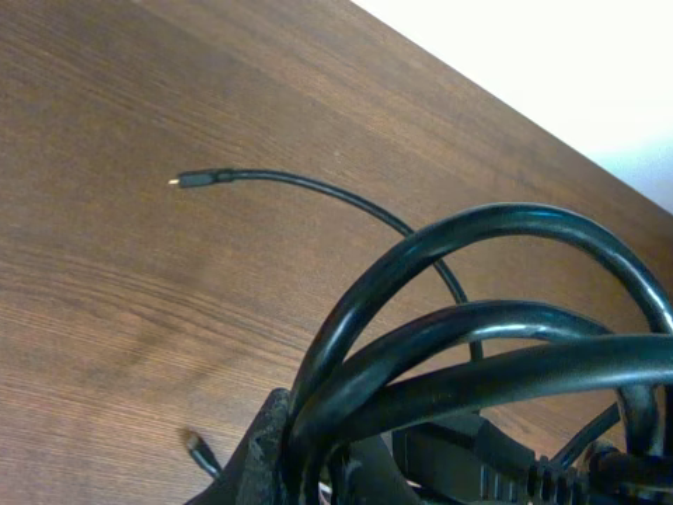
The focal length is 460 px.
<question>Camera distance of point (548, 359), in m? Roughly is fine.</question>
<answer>About 0.07m</answer>
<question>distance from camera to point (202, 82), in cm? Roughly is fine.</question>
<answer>About 43cm</answer>
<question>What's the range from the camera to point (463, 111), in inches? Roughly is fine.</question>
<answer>About 23in</answer>
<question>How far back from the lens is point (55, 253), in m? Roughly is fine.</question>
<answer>About 0.34m</answer>
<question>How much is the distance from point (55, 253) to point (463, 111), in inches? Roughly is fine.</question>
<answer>About 19in</answer>
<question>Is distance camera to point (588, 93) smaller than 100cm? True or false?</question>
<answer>True</answer>
